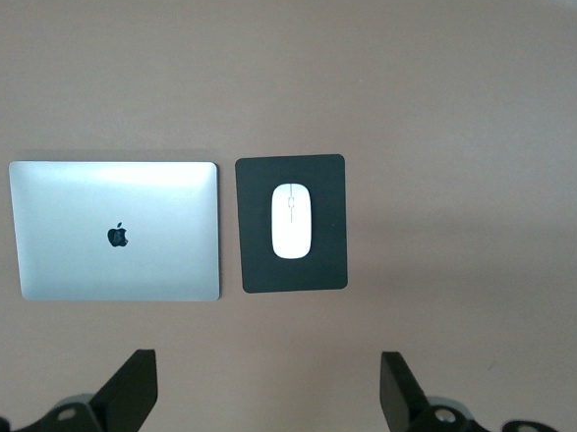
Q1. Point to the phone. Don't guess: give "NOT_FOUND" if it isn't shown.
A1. NOT_FOUND

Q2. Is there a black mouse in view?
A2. no

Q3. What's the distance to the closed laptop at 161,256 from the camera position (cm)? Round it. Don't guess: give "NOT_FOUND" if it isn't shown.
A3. 58

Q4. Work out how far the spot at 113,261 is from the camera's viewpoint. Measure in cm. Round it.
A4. 58

